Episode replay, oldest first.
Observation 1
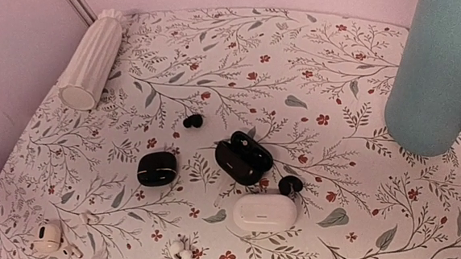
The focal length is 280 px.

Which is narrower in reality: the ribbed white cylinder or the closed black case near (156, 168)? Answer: The closed black case
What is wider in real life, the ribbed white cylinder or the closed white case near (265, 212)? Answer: The ribbed white cylinder
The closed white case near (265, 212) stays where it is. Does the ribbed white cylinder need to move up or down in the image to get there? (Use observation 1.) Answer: Down
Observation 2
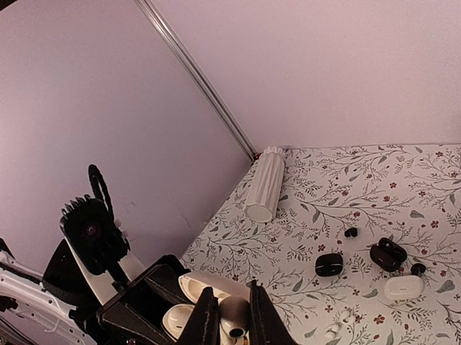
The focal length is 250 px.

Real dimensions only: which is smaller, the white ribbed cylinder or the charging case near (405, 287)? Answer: The charging case
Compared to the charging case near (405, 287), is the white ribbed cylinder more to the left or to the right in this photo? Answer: Left
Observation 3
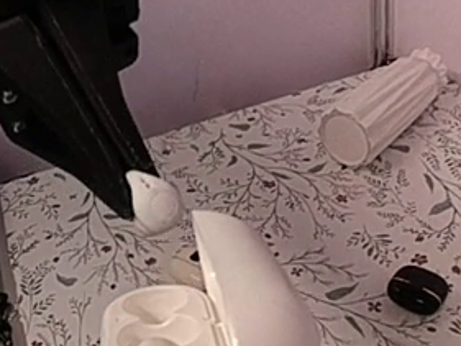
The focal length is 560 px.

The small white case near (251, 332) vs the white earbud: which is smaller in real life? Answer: The white earbud
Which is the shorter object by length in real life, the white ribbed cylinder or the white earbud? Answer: The white earbud
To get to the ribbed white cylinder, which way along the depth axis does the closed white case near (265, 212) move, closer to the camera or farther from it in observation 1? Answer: Farther
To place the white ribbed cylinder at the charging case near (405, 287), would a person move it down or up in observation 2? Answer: Down
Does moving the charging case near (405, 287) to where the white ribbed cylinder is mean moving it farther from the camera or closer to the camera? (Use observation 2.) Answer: Farther
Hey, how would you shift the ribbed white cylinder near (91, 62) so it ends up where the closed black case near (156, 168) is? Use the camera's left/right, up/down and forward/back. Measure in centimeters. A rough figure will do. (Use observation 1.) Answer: 15 cm to the right; 19 cm down; 10 cm back
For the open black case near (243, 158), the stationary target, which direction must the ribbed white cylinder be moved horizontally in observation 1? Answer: Right
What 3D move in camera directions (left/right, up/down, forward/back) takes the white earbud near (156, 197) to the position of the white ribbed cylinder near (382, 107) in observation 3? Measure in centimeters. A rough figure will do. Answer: 26 cm to the right; 7 cm up; 46 cm forward
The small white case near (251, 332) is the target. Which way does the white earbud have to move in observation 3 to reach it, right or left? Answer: Right
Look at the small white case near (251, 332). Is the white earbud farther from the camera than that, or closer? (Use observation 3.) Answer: Farther
